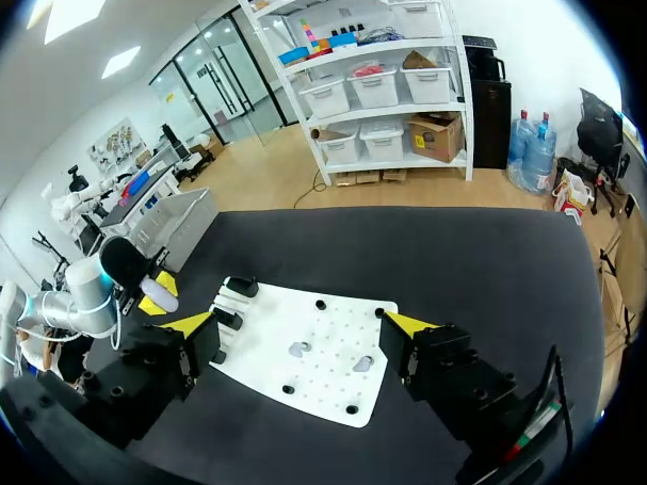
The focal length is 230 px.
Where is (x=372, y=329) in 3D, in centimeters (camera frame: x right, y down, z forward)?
(6.0, 10.5, 25.3)

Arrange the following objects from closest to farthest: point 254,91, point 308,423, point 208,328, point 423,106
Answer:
point 208,328
point 308,423
point 423,106
point 254,91

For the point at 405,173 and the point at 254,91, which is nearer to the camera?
the point at 405,173

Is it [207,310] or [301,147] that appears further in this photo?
[301,147]

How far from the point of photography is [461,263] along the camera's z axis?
27.1cm

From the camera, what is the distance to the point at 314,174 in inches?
80.16

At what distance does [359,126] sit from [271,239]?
1465mm

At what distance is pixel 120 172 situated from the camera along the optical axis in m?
2.96

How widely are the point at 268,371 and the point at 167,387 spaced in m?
0.24

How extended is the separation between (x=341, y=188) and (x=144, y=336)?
5.858 feet

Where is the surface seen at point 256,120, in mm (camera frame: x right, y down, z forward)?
(-1090, -2030, 3249)

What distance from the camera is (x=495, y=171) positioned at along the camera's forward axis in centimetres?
134.6

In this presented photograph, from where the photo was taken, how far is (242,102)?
275.2cm

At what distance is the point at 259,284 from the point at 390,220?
0.789ft

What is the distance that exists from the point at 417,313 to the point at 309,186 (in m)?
1.79

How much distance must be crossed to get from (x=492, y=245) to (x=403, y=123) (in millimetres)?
1441

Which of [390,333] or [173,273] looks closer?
[390,333]

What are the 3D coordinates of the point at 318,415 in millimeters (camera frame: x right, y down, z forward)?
(-2, 195, 200)

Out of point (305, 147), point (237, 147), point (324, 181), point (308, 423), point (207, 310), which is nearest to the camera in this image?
point (308, 423)

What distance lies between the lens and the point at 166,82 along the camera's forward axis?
2.94 m

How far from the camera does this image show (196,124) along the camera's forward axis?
3.75 metres

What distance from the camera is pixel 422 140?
1.33 meters

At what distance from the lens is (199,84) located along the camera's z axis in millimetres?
3015
